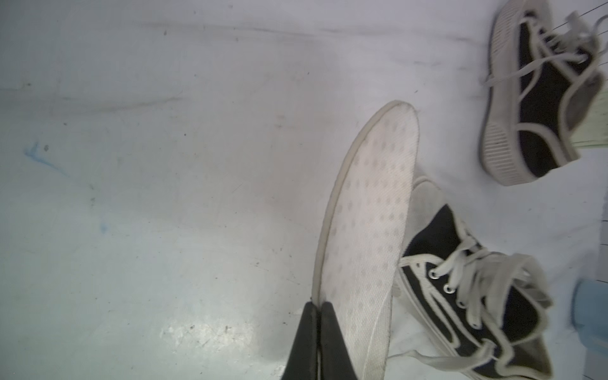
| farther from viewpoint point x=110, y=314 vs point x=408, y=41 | Point x=408, y=41. |
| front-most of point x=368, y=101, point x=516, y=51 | Point x=368, y=101. |
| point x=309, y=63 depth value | 18.9 cm. |
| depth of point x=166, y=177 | 14.8 cm. |
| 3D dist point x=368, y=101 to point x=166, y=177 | 18.7 cm. |
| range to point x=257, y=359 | 17.5 cm. |
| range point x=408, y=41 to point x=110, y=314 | 34.0 cm. |
